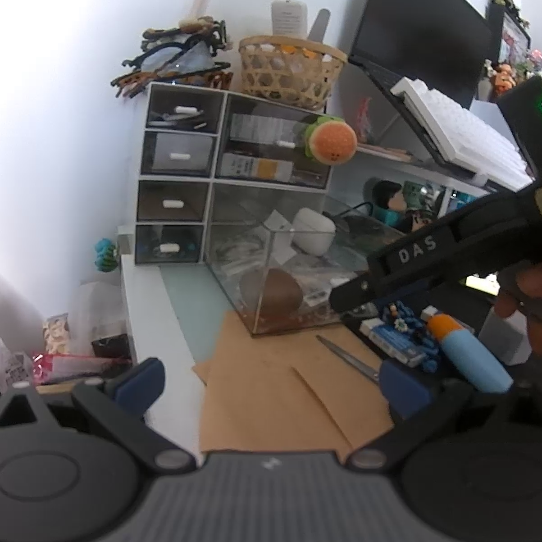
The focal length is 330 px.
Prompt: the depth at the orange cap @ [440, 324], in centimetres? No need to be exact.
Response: It's about 29 centimetres away.

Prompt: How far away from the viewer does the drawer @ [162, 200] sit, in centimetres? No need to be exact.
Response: 31 centimetres from the camera.

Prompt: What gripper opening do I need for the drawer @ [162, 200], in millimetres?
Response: Best guess: 40 millimetres.

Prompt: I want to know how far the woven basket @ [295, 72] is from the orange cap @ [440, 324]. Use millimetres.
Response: Somewhere around 286 millimetres.

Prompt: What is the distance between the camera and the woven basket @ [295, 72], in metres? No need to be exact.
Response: Estimated at 0.28 metres.

